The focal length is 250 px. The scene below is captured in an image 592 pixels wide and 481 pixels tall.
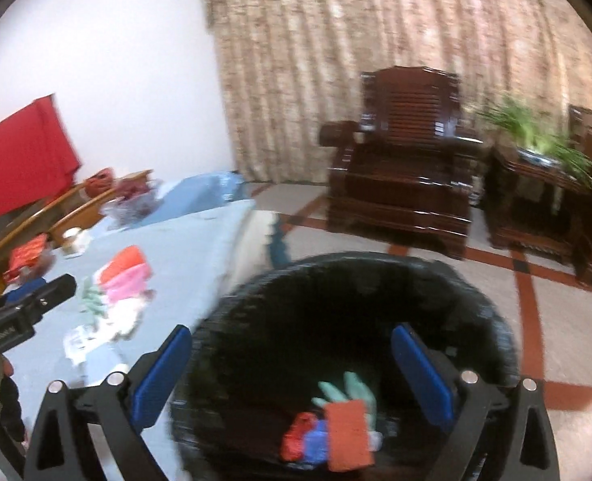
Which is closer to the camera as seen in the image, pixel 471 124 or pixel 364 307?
pixel 364 307

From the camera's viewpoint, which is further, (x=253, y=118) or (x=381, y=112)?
(x=253, y=118)

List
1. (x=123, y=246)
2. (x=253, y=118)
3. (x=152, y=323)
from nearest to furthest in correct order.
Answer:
(x=152, y=323), (x=123, y=246), (x=253, y=118)

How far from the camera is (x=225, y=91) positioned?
227.8 cm

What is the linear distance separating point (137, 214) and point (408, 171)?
4.155ft

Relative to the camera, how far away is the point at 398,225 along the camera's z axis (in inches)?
46.51

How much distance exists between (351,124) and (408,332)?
4.655 feet

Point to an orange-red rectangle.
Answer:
[348, 436]

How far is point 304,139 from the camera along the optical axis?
2.159m

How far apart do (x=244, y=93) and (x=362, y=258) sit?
2.477 metres

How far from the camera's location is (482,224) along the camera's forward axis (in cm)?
128.3

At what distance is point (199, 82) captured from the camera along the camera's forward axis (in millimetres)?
2018

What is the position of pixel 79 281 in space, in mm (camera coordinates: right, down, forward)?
(-551, 94, 450)

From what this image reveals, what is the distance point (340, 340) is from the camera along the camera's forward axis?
35.7cm

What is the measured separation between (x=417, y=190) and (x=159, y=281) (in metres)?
1.088

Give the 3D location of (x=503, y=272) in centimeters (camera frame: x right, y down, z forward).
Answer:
(100.7, 13.7, 89.3)

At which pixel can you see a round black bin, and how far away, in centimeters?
(473, 298), 22.0 centimeters

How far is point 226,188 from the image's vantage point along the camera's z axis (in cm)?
107.6

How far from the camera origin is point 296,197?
2.069m
